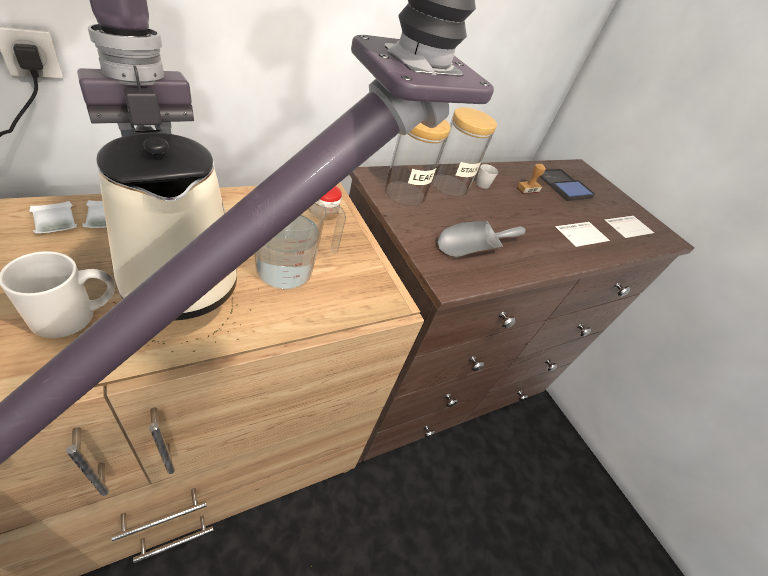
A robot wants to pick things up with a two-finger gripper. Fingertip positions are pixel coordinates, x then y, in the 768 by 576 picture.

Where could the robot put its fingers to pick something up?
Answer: [[28, 224], [79, 215]]

